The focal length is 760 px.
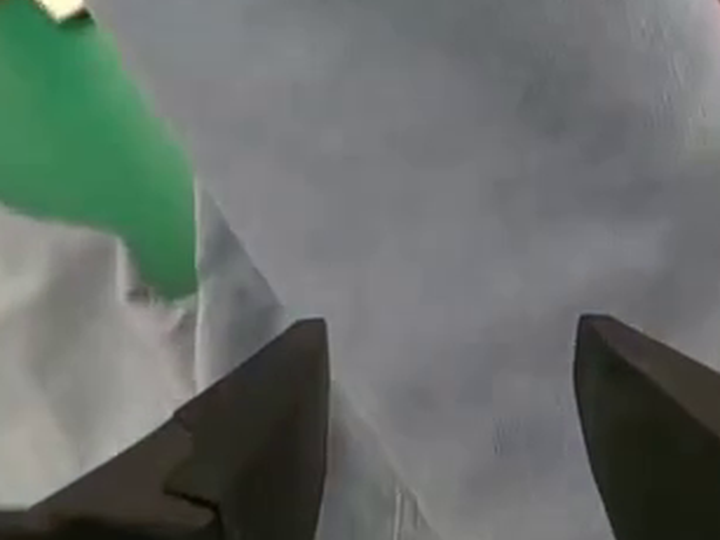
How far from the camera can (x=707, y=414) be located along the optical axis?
0.07m

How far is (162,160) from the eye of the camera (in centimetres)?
45.0

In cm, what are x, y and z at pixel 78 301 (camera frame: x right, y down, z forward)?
(-14.7, 1.6, 40.1)

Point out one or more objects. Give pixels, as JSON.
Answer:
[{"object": "raised leg", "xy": [428, 123]}]

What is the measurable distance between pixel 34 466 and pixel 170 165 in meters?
0.18

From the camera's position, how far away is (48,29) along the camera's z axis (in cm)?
52.0

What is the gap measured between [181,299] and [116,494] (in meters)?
0.35

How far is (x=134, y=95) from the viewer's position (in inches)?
18.95

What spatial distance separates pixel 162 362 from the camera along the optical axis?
0.38 metres

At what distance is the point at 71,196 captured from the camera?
1.455 ft

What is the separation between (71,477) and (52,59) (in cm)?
28.8

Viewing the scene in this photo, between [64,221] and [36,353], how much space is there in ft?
0.27

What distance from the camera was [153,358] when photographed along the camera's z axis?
0.38m

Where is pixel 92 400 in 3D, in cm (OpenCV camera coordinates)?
(-12.9, 6.3, 37.3)

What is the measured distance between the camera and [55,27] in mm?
521
